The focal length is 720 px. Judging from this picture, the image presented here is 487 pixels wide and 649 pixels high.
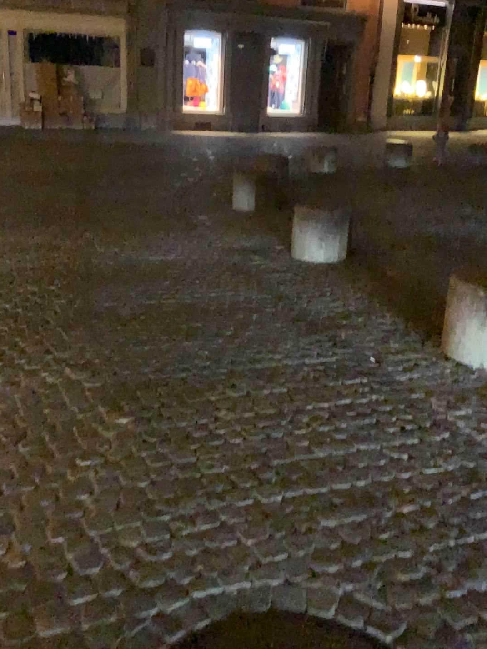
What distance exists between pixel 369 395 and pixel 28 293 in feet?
7.58

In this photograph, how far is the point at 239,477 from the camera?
2.61 metres

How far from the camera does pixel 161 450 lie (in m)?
2.76

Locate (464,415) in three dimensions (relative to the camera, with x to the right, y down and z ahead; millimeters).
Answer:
(993, 411, 3238)

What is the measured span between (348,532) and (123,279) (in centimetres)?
299

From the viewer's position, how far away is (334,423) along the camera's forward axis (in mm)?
3085

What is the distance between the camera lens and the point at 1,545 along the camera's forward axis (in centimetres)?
217

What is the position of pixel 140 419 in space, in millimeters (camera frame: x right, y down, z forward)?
(-426, 394, 2987)

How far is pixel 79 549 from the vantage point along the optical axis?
216 cm

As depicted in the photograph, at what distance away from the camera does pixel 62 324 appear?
403cm

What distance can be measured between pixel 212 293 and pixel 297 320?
70 cm

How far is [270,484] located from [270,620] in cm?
68

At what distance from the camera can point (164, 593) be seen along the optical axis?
201cm

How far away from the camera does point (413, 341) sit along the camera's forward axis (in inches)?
163

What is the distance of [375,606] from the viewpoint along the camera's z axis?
6.60ft

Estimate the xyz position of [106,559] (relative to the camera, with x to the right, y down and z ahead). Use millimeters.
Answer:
(-404, 694, 2127)
